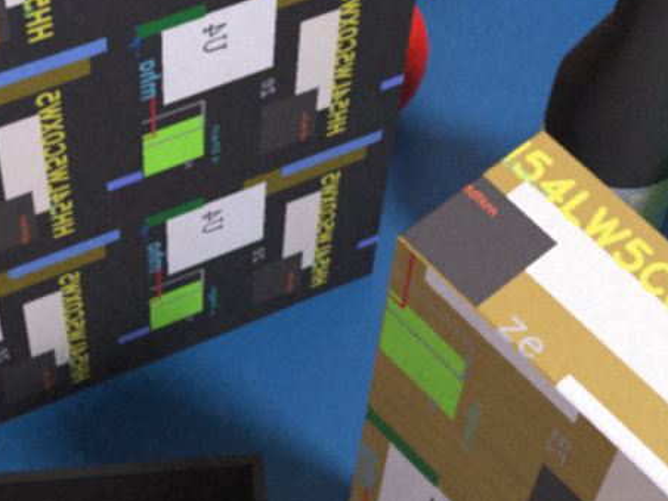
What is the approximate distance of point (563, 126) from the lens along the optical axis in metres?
0.676

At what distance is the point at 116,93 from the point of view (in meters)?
0.592

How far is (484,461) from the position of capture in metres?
0.507

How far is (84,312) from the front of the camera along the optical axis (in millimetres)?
697

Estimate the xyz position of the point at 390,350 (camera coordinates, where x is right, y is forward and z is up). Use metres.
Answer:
(0.017, 0.514, -0.030)

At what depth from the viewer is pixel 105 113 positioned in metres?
0.598

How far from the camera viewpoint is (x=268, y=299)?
76.2cm

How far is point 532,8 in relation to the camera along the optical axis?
2.896 ft

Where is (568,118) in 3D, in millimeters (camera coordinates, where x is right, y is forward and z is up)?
(90, 671, 51)

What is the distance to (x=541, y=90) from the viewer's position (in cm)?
85.4

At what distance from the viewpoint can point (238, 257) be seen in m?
0.721

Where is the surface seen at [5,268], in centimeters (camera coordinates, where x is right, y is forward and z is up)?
(-12.1, 64.5, -0.7)
